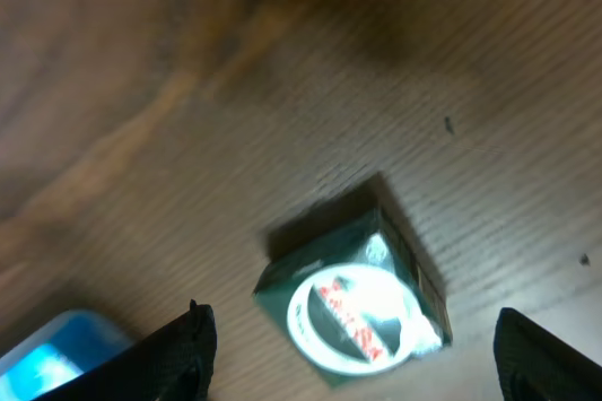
Query: What is the forward (approach-axis) distance from the jaw tips to the Panadol box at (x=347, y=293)? Use cm. No need to be exact. Write numbers in words.
Result: Five centimetres.
